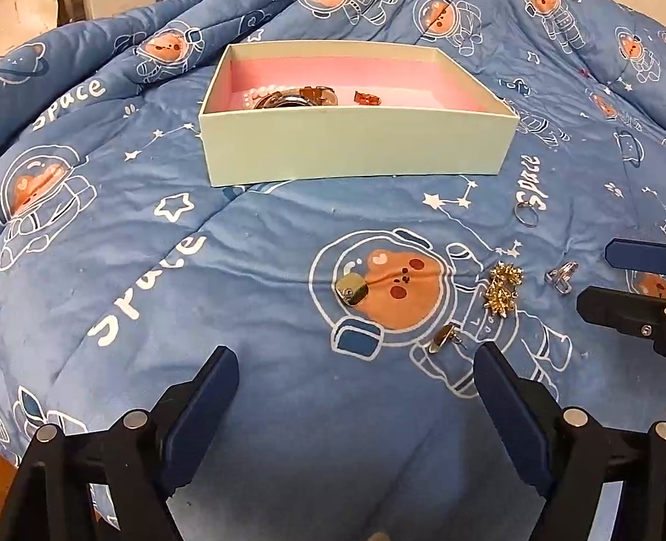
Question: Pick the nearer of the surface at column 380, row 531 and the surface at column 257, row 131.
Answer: The surface at column 380, row 531

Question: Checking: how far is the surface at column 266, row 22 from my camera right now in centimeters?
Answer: 33.5 cm

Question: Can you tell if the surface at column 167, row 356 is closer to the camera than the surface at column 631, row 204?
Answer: Yes

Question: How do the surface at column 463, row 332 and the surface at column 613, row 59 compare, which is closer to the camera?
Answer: The surface at column 463, row 332

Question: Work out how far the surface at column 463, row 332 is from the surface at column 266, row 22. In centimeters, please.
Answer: 39.8 cm

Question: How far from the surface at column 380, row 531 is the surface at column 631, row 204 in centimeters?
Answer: 32.2 cm

